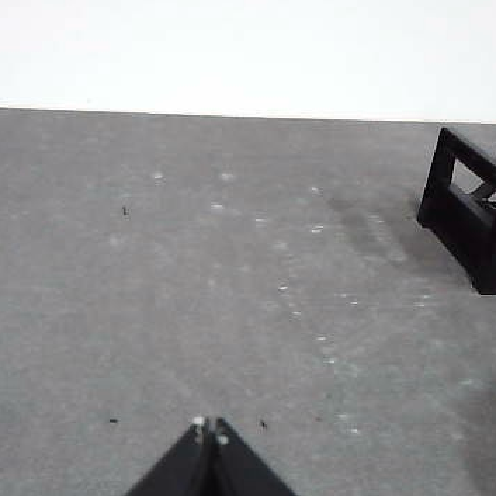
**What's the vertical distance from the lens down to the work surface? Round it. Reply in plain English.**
The camera is at 8 inches.

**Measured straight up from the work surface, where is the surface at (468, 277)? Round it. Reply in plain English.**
It's 0 inches up.

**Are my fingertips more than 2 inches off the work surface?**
yes

